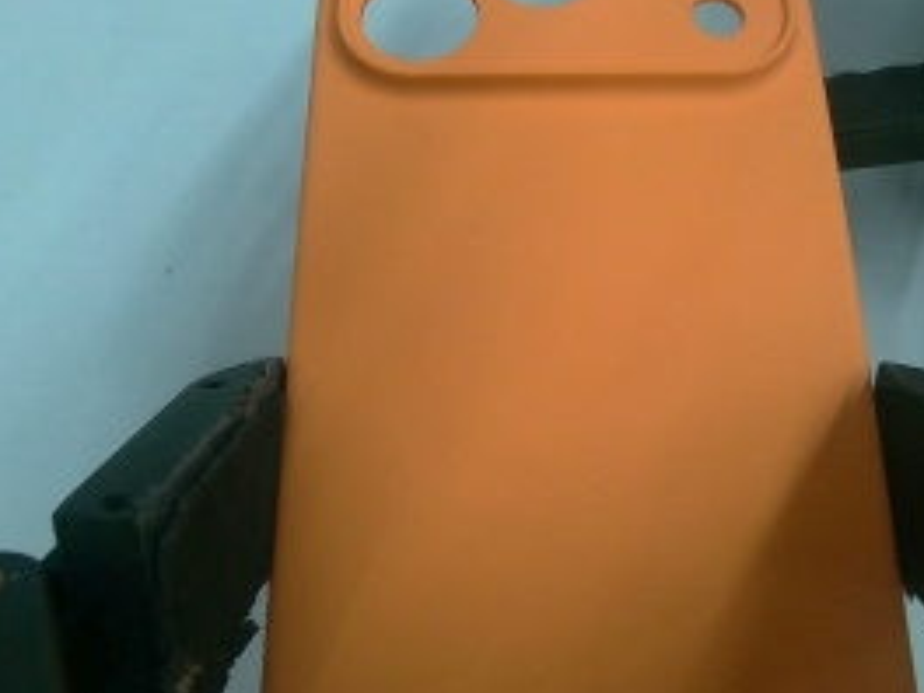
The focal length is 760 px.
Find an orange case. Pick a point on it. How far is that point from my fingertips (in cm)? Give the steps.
Where the fingertips would meet: pixel (576, 407), depth ~ 11.4 cm
Orange case: pixel (589, 596), depth ~ 7.8 cm
Forward = object depth - fingertip depth = 7.8 - 11.4 = -3.6 cm
Right of the fingertips ~ -0.2 cm
Down from the fingertips ~ 1.7 cm
Straight-line distance = sqrt(forward**2 + right**2 + down**2) = sqrt((-3.6)**2 + (-0.2)**2 + 1.7**2) = 4.0 cm
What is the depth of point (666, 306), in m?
0.087
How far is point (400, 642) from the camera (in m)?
0.076
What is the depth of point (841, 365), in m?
0.085
